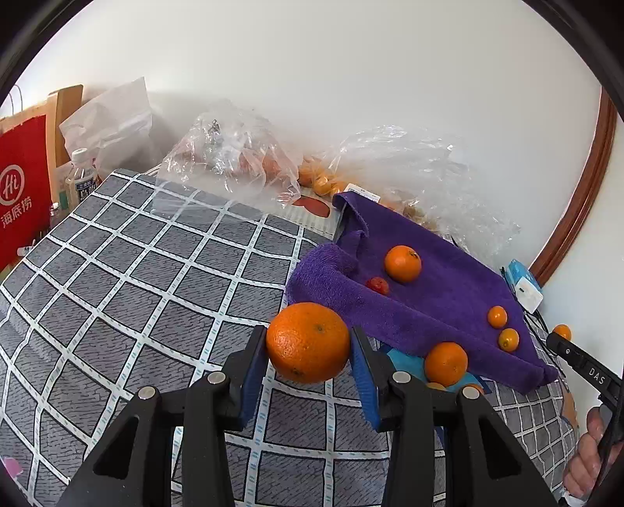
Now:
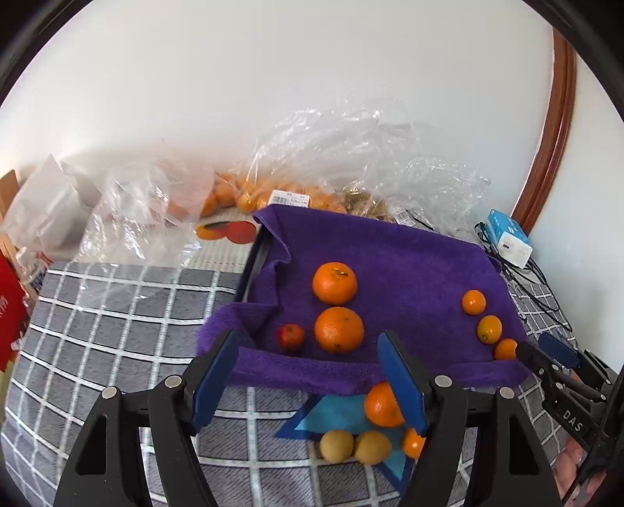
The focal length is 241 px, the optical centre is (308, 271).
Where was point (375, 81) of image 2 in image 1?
[447, 121]
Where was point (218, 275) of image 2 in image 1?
[302, 229]
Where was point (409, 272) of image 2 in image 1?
[450, 280]
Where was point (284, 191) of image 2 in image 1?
[358, 187]
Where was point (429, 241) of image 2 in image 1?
[466, 263]
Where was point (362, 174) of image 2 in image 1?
[419, 195]
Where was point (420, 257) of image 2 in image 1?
[457, 273]
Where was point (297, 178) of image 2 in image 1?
[368, 180]
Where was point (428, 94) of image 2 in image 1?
[485, 144]
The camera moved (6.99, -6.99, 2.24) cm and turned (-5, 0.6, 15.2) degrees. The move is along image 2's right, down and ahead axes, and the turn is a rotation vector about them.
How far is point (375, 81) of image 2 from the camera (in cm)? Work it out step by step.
Match in image 1: (447, 121)
Lens distortion: too large to triangulate
Estimated depth ≈ 30.0 cm
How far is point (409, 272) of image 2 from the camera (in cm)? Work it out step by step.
Match in image 1: (450, 280)
Lens distortion: too large to triangulate
Estimated depth ≈ 28.9 cm
